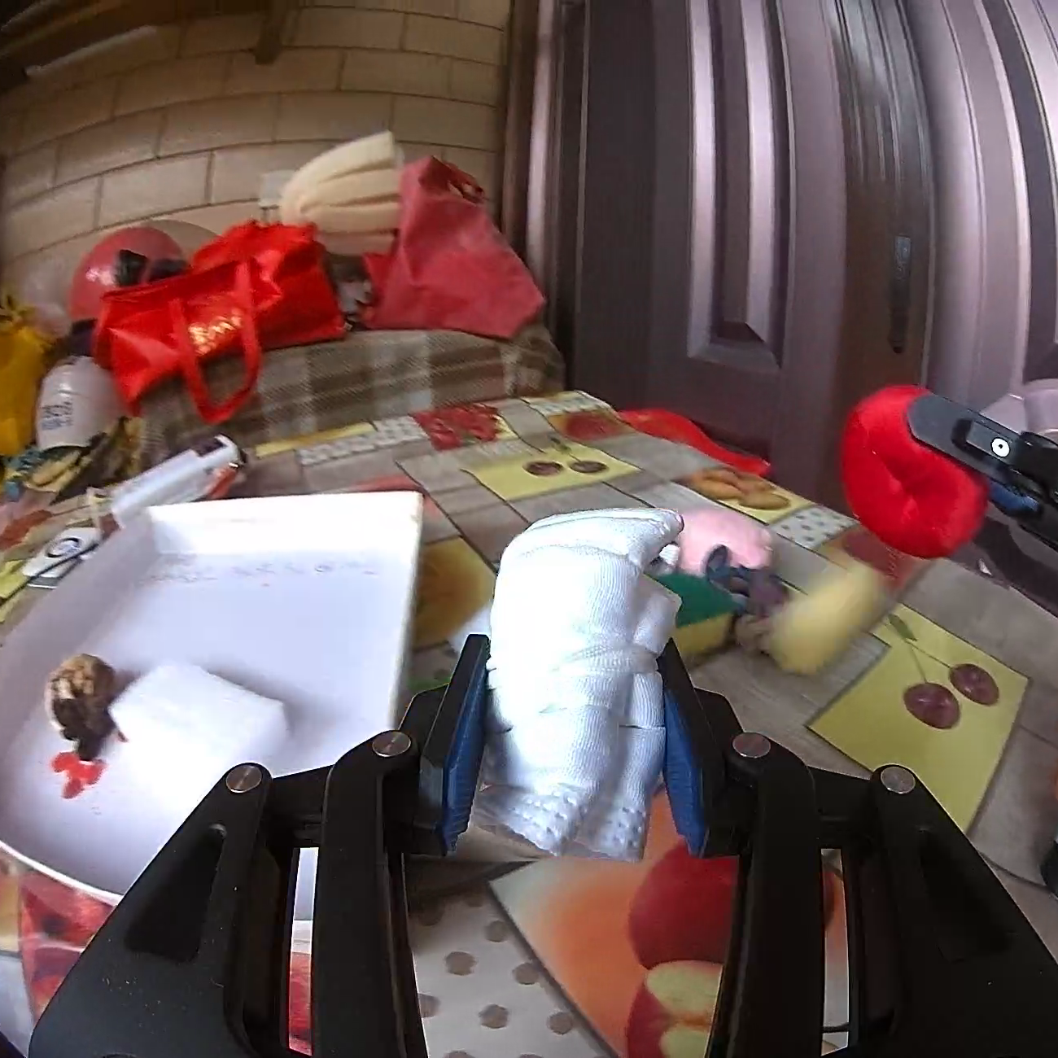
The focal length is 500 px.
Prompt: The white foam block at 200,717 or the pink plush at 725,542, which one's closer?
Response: the white foam block

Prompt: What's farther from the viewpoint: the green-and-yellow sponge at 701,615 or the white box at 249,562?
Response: the white box

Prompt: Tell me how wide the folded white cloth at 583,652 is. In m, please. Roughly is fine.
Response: approx. 0.03 m

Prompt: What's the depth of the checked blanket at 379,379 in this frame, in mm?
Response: approx. 731 mm

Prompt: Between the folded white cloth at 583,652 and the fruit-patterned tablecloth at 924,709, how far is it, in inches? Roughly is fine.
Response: approx. 9 in

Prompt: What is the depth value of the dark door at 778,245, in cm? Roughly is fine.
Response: approx. 67 cm

